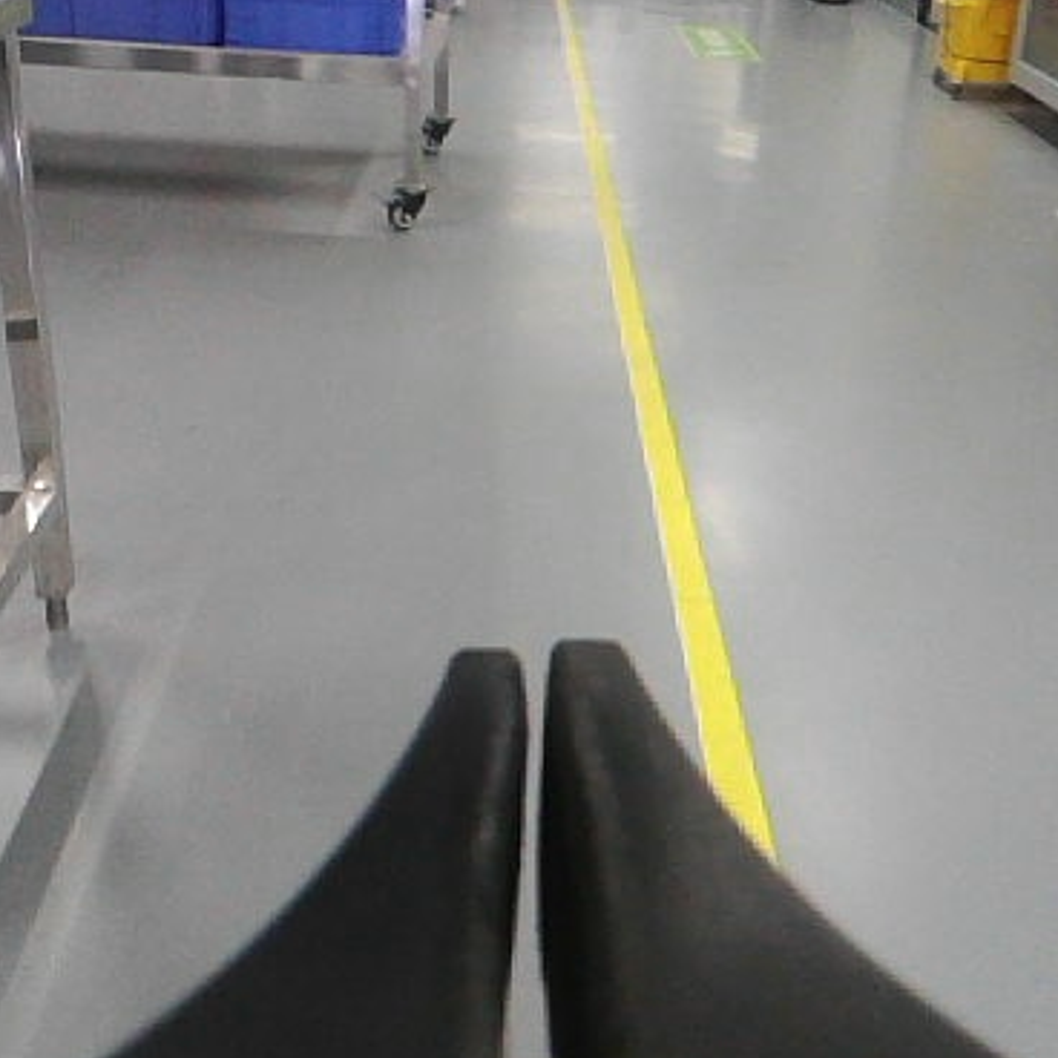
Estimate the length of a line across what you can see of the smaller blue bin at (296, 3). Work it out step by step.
True span ≈ 39.1 cm
Endpoints: (224, 0), (402, 9)
Apparent span = sqrt((402 - 224)^2 + (9 - 0)^2) = 178 px
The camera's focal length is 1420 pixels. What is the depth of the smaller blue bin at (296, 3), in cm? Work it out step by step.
Distance = focal length * true span / apparent span = 1420 * 39.1 / 178 = 311.9 cm
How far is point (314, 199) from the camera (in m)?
3.415
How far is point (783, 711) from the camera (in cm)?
168.4
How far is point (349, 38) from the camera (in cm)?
316.2
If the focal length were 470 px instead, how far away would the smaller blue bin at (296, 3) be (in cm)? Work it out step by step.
Distance = focal length * true span / apparent span = 470 * 39.1 / 178 = 103.2 cm
